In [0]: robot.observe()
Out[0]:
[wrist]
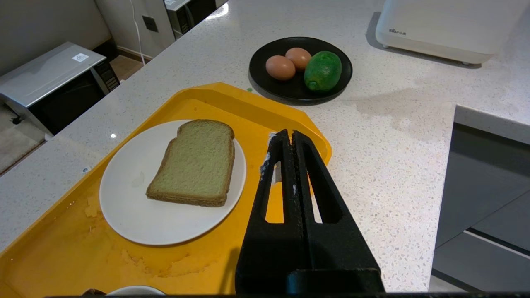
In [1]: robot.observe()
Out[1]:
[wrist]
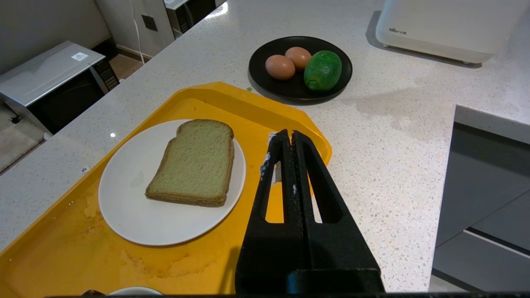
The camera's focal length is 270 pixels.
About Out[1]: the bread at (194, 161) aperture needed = 10.5 centimetres.
